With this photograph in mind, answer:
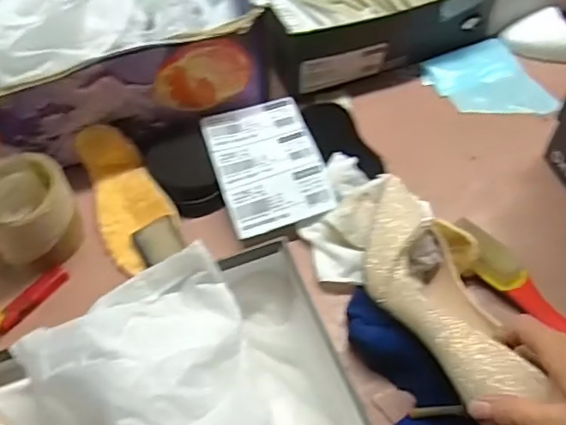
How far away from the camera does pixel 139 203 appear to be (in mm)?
601

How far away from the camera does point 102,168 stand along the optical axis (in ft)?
2.090

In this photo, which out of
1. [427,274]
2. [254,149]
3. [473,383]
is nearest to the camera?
[473,383]

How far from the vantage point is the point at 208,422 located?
1.323 ft

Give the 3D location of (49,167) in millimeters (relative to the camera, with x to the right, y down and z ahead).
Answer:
(-222, -42, 549)

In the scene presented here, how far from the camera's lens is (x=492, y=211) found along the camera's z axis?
2.057ft

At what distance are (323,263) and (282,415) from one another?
152 millimetres

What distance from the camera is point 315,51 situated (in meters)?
0.653

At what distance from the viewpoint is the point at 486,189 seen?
2.093 ft

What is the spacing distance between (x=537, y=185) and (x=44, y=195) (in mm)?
484

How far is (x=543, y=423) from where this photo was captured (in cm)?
37.5

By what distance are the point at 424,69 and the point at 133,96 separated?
34.4 centimetres

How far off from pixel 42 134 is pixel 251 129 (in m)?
0.217

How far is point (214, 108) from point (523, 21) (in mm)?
383

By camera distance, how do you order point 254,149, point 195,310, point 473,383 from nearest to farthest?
point 473,383 → point 195,310 → point 254,149

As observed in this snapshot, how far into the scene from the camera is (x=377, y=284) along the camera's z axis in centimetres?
49.5

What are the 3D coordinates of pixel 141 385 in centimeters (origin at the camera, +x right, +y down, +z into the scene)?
(-9.6, 11.7, 39.5)

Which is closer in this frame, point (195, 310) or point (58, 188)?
point (195, 310)

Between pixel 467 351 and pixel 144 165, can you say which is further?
pixel 144 165

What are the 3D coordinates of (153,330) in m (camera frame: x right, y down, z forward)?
(-0.098, 0.089, 0.438)

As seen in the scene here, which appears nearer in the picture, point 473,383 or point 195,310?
point 473,383

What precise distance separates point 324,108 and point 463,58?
20.2 centimetres

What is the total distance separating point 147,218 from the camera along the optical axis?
0.596 meters
